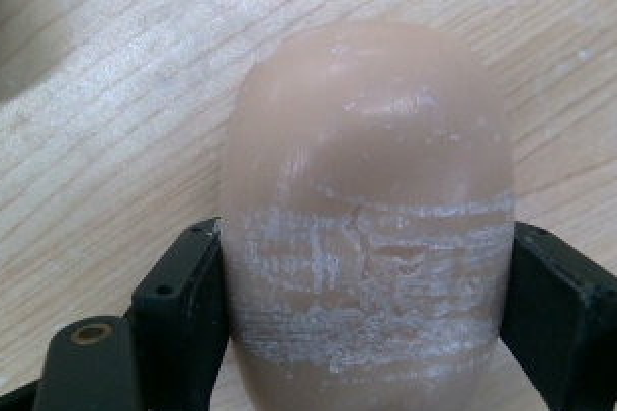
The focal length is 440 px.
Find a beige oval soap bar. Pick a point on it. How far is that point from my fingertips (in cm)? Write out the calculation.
Where the fingertips would meet: at (355, 272), depth: about 11.4 cm
Beige oval soap bar: at (369, 199), depth: about 6.5 cm
Forward = object depth - fingertip depth = 6.5 - 11.4 = -4.9 cm
Right of the fingertips: about -0.2 cm
Down from the fingertips: about -1.4 cm
Straight-line distance = sqrt(forward^2 + right^2 + down^2) = sqrt((-4.9)^2 + (-0.2)^2 + (-1.4)^2) = 5.1 cm
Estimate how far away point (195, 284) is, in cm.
6.9
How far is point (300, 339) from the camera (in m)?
0.07
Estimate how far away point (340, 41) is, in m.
0.07
